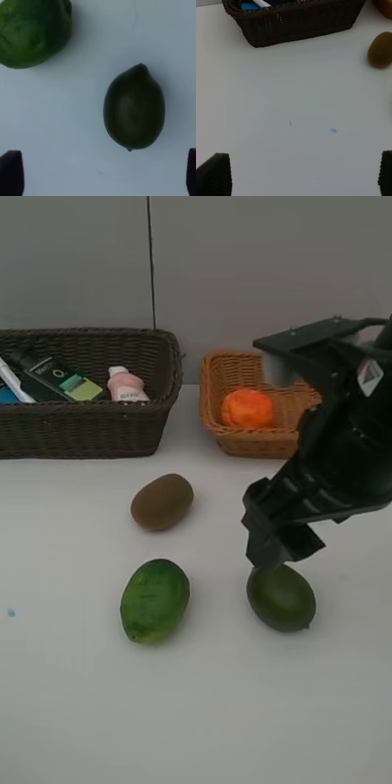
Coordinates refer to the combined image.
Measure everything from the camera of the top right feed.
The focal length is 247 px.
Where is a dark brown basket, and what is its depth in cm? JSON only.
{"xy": [296, 24], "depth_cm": 49.1}
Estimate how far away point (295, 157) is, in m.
0.377
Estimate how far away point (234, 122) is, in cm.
41.2
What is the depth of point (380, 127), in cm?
41.3
